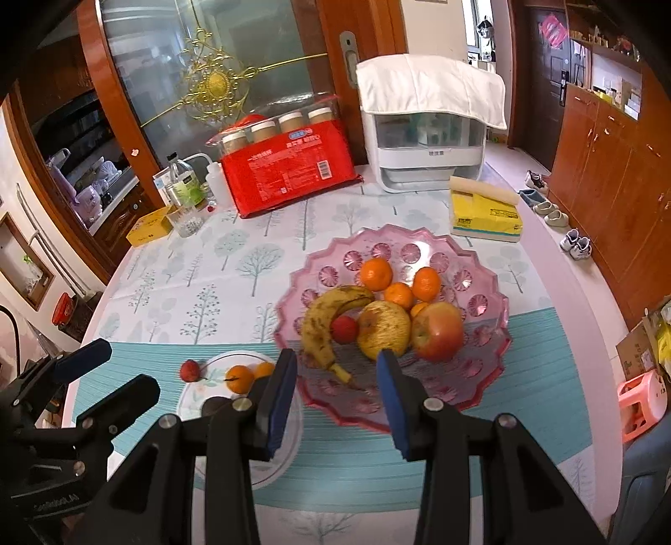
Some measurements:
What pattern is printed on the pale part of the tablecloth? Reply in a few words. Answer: Small trees and leaves
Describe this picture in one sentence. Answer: A black two-fingered gripper reaches over a dining table that holds a pink bowl of fruit, a small plate with more fruit, and various household items, with wooden cabinets and shoes in the background.
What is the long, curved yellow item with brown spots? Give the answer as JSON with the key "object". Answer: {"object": "banana"}
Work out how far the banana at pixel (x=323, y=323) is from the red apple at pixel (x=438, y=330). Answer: 5.1 inches.
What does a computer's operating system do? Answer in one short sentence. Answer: It manages the computer's hardware and lets other programs run.
